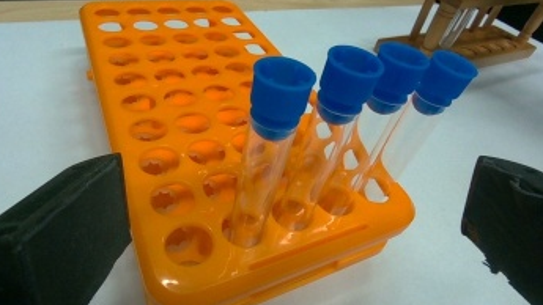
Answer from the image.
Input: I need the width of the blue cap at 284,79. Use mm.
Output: Somewhere near 14 millimeters.
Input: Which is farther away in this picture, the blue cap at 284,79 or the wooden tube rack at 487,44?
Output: The wooden tube rack is further.
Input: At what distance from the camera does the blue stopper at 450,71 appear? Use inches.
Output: 4.5 inches from the camera.
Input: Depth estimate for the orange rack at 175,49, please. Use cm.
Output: I'd estimate 22.7 centimeters.
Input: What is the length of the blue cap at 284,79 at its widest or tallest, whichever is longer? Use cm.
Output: It's about 2.2 centimeters long.
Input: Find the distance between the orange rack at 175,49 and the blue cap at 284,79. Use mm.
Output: Best guess: 157 millimeters.
